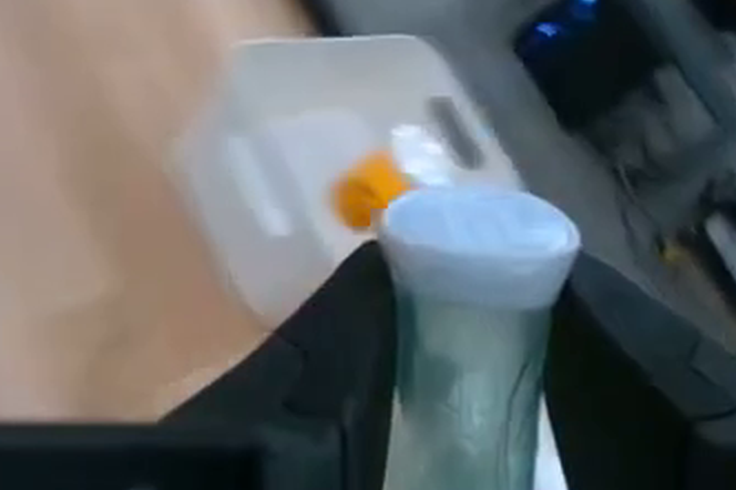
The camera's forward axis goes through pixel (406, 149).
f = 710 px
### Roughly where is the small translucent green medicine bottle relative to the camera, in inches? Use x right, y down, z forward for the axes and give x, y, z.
(0.3, 1.2, 3.5)

